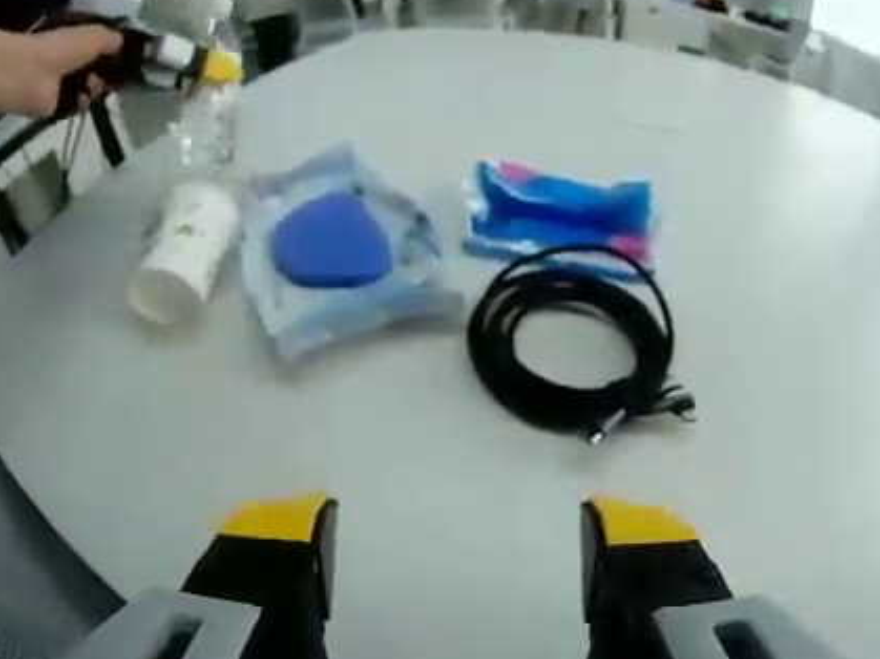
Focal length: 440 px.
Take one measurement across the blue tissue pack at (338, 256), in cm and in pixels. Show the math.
Physical size ≈ 13.1 cm
Endpoints: (246, 291), (429, 222)
Apparent size = √((429 − 246)² + (291 − 222)²) = 196 px
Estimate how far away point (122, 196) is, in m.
0.421
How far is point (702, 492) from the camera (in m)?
0.160
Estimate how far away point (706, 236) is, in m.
0.298
